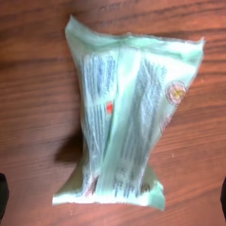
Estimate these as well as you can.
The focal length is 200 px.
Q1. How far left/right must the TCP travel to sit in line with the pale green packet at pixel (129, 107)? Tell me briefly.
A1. 1.1 centimetres to the right or so.

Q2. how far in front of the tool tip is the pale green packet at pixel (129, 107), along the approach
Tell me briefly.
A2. 3.4 centimetres or so.

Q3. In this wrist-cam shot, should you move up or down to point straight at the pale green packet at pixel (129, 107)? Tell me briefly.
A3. It's up.

